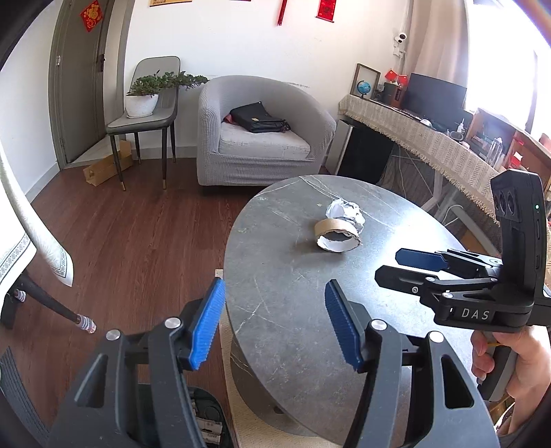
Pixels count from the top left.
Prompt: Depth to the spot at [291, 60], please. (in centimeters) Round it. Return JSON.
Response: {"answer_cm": 117}

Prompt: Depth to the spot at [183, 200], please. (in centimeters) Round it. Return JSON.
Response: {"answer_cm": 111}

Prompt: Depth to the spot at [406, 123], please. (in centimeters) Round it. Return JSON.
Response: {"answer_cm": 91}

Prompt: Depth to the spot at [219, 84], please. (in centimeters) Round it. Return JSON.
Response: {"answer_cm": 101}

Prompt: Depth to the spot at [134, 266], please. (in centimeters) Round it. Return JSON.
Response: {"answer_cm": 73}

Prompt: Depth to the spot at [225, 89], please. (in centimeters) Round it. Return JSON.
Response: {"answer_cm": 107}

